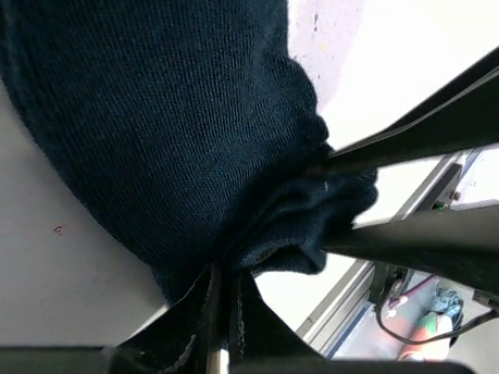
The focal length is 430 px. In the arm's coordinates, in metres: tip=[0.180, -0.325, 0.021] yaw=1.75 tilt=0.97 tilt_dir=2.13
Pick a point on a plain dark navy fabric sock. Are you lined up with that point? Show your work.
Plain dark navy fabric sock: at (153, 80)
Spot straight below the gripper: (204, 260)
Offset right in the image: about -0.022 m
Offset up in the image: about 0.070 m
Image right, in the arm's axes = (cos(yaw), sin(yaw)) = (cos(1.75), sin(1.75)) = (-0.178, 0.984)
Image up, in the arm's axes = (-sin(yaw), cos(yaw)) = (-0.984, -0.178)
Move = offset right * image right + offset up * image up = -0.022 * (-0.178, 0.984) + 0.070 * (-0.984, -0.178) = (-0.065, -0.034) m
Target = tip + move = (0.180, -0.325) + (-0.065, -0.034) = (0.115, -0.359) m
Length of the move = sqrt((-0.065)^2 + (-0.034)^2) = 0.073 m
Lined up (within 0.02 m)? 0.073 >= 0.02, so no
